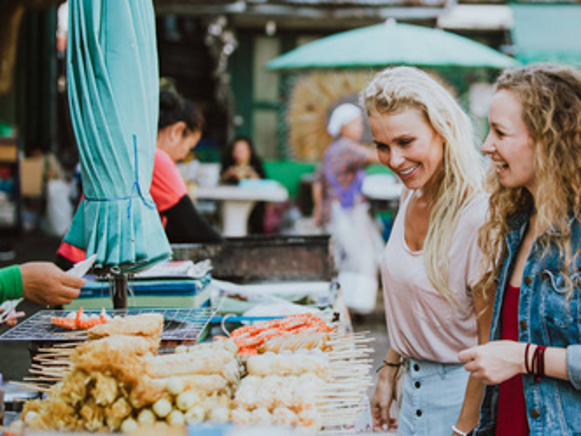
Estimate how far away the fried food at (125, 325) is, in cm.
265.0
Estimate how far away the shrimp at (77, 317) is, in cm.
291.8
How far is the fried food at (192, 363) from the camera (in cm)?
244.2
